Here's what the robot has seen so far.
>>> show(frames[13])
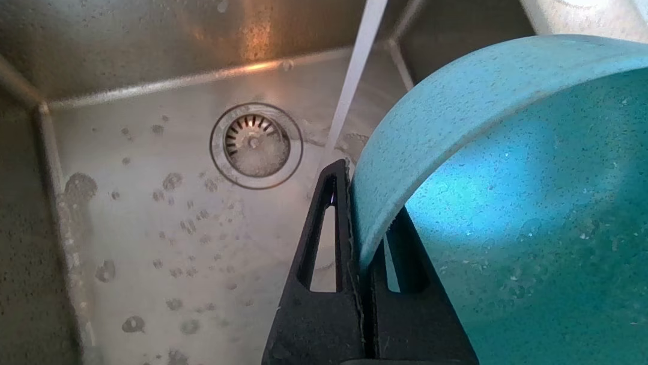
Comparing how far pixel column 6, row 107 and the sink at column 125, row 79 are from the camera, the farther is the sink at column 125, row 79.
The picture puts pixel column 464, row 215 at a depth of 163 millimeters.
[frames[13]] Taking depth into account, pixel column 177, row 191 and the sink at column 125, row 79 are 147 millimeters apart.
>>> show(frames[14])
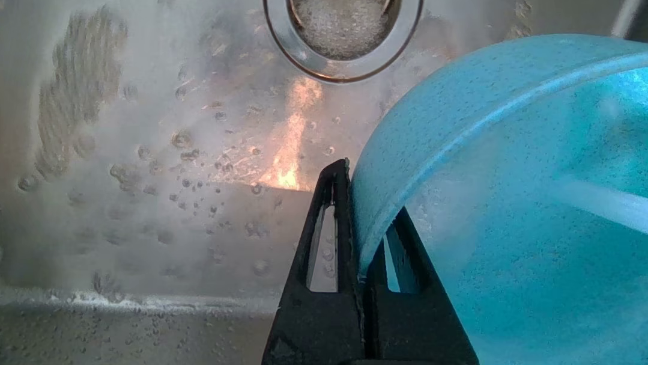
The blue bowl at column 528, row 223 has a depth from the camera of 157 millimeters.
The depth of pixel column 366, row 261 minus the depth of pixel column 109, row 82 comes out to -189 millimeters.
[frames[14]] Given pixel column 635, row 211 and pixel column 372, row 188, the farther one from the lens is pixel column 635, row 211.
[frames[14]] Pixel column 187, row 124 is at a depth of 310 millimeters.
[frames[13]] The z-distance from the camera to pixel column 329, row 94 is 568 millimeters.
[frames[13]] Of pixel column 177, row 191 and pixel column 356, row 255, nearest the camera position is pixel column 356, row 255.
